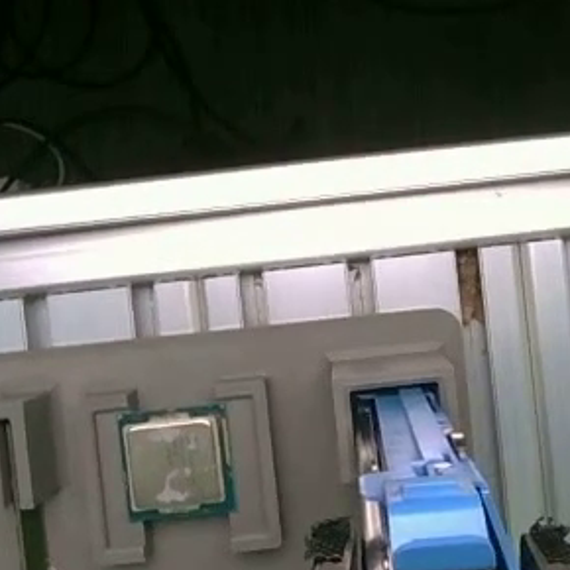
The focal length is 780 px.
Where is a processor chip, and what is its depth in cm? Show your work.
Pixel: (173, 462)
Opposite edges: (122, 469), (229, 459)
Apparent size = √((229 - 122)² + (469 - 459)²) = 107 px
True size ≈ 3.7 cm
Distance from the camera = focal length · true size / apparent size = 780 · 3.7 / 107 = 27.0 cm
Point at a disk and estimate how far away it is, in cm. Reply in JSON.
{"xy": [435, 557], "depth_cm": 12.8}
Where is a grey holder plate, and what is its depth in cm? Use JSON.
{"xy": [307, 360], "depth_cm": 27.8}
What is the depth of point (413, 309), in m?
0.282
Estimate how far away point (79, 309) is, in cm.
28.2
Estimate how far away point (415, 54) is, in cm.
111.3
